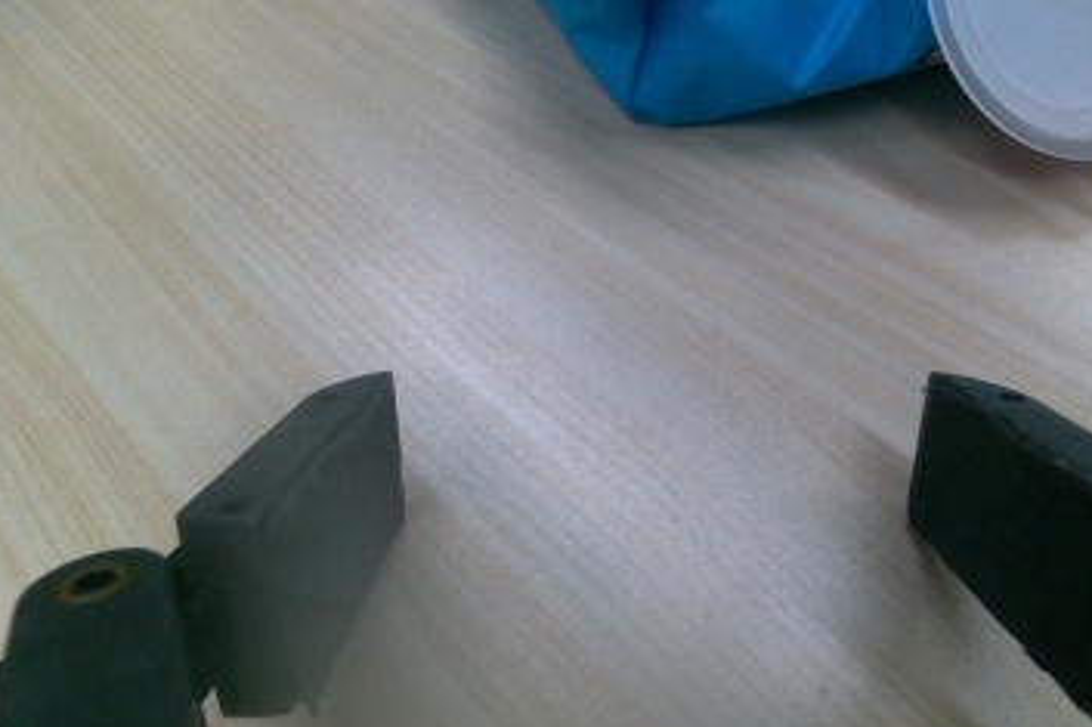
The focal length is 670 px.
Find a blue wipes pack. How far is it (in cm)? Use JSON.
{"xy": [731, 47], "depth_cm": 12.1}
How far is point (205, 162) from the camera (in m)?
0.141
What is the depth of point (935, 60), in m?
0.129
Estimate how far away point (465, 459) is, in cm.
10.8
